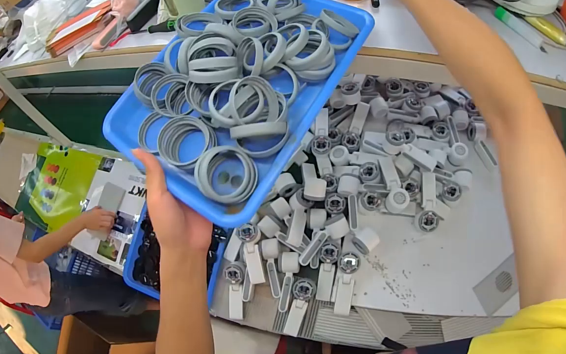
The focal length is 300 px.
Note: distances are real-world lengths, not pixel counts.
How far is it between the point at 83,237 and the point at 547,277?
1.293 meters

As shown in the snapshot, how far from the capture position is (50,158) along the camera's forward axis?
3.904ft

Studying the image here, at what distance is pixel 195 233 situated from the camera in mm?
326

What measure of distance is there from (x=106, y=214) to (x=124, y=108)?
733 mm

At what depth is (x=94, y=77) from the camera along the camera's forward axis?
55.66 inches

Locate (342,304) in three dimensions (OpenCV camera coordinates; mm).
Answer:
(149, 330, 716)

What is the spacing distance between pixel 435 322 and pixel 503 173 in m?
0.665

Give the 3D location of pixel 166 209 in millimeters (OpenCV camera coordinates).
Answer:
(-122, 36, 300)

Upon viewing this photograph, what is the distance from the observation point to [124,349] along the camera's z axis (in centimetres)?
95.9

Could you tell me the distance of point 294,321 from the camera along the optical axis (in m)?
0.759

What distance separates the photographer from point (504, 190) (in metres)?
0.230

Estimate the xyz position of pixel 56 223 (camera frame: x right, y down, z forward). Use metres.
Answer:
(-1.034, 0.242, 1.081)

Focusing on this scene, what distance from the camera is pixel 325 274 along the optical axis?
774mm

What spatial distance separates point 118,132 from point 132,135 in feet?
0.064

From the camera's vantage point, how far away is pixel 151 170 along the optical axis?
299 mm

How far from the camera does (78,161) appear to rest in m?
1.134
